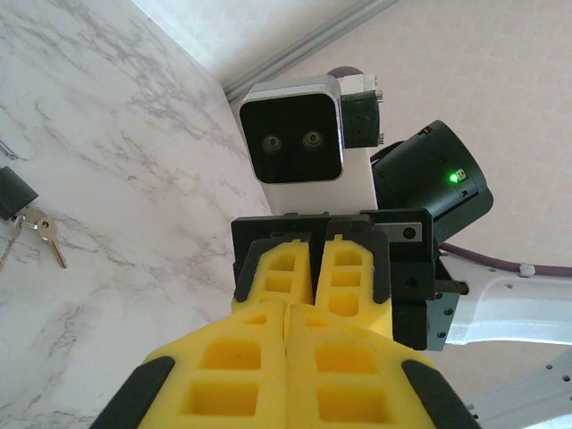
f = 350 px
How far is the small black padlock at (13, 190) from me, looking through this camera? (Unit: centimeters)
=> 23.6 cm
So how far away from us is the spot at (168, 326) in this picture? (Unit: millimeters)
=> 329 mm
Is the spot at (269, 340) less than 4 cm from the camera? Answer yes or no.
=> no
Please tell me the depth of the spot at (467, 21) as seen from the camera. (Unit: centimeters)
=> 73.8 cm
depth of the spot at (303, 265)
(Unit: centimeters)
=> 13.7 cm
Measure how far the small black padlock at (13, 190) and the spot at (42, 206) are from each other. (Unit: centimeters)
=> 3.1 cm
